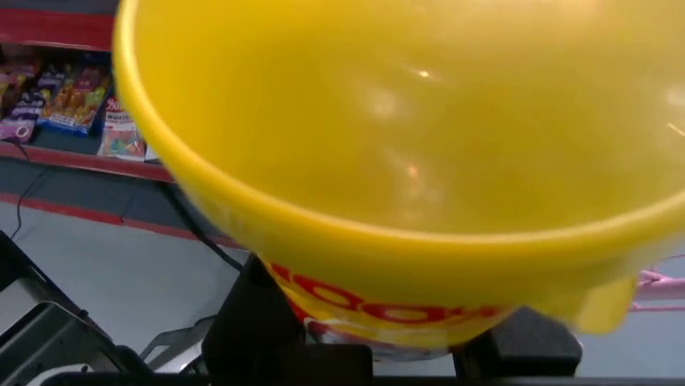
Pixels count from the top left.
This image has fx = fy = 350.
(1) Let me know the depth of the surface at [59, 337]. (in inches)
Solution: 15.5 inches
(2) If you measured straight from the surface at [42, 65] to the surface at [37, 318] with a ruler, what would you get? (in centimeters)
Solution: 92.6 centimeters
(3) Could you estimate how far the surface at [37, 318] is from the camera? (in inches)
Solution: 15.5 inches
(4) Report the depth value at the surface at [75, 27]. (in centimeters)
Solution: 42.4 centimeters
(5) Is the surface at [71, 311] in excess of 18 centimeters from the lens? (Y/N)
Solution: Y
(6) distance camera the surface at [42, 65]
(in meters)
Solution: 0.993 meters
